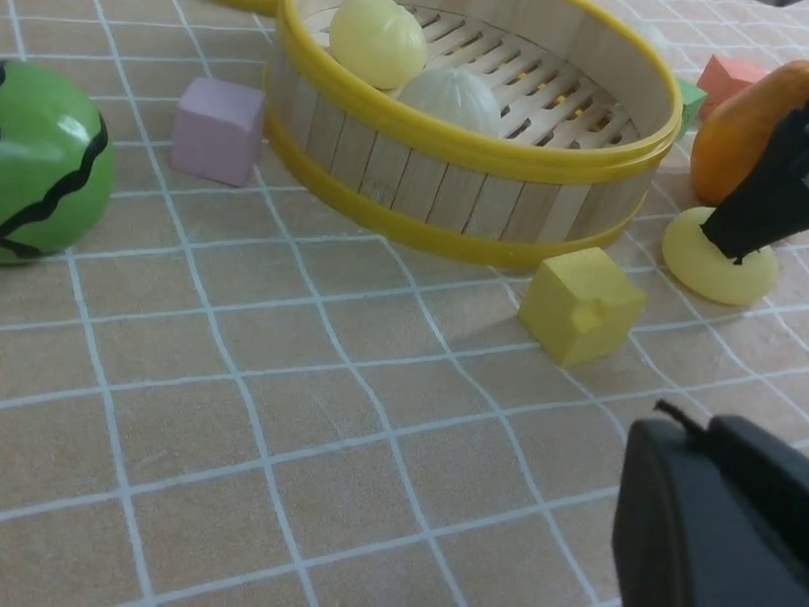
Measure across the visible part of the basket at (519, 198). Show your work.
Real span: about 19.7 cm
Edge pixels: (275, 44), (655, 171)
Span in the image = sqrt((655 - 275)^2 + (171 - 44)^2) = 401 px
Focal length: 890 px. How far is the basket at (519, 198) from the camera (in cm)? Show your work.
Depth = focal length * real span / span in the image = 890 * 19.7 / 401 = 43.7 cm
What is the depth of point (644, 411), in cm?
38.5
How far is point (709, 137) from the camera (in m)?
0.51
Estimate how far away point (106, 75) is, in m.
0.48
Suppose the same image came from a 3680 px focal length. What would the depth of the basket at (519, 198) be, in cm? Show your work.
Depth = focal length * real span / span in the image = 3680 * 19.7 / 401 = 180.8 cm
